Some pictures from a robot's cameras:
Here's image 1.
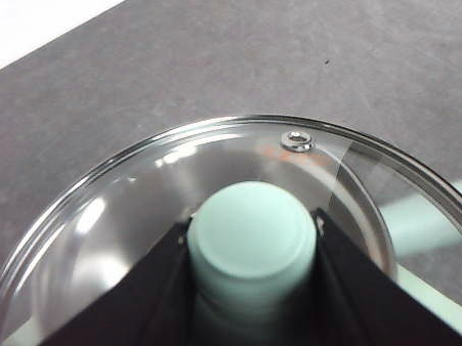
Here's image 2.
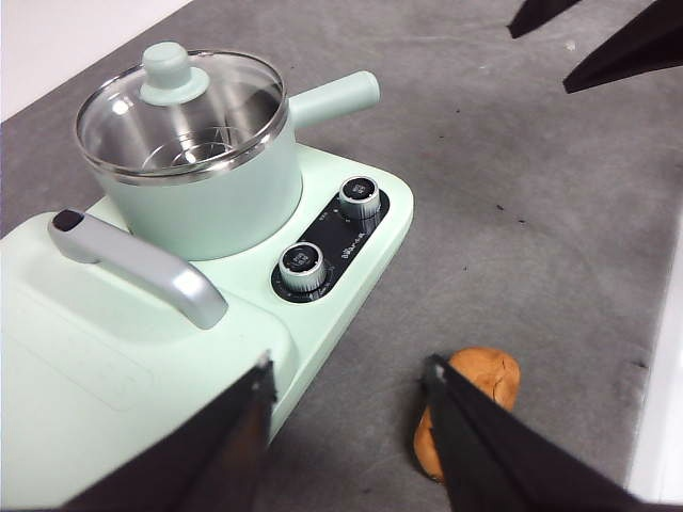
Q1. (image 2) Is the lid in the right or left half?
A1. left

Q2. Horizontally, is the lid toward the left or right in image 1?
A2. right

